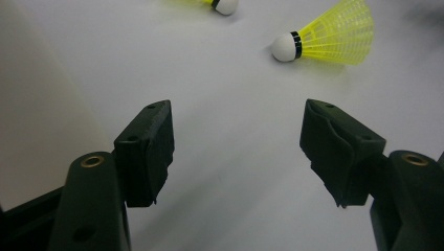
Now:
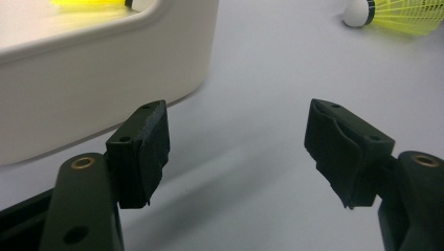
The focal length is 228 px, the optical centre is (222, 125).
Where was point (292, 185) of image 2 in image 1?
out of view
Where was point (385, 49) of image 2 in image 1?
[318, 83]
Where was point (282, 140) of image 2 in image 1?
[205, 227]
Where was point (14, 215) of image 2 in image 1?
on the gripper
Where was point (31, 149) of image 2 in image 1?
out of view
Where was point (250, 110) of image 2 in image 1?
[169, 194]
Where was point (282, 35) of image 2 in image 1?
[206, 83]
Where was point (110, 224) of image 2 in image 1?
on the gripper
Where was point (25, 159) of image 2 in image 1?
out of view
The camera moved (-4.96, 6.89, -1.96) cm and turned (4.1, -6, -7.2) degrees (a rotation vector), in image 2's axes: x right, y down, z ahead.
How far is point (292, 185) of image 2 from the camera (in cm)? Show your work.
Match in image 1: out of view, so can't triangulate
Depth by eye ≈ 15.5 cm
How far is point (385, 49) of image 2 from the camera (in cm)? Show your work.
Match in image 1: (318, 83)
Lens distortion: small
Corrected for the turn = (318, 83) rotated by (-4.1, 6, 7.2) degrees = (350, 112)
Shift in y = 112 - 49 = 63 px
Pixels from centre = 112 - 125 = -13 px
Depth = (focal length × move down - pixels from centre × move ahead) / shift = (228 × 6.89 - (-13) × (-1.96)) / 63 = (1570.92 - 25.48) / 63 = 1545.44 / 63 = 24.5 cm
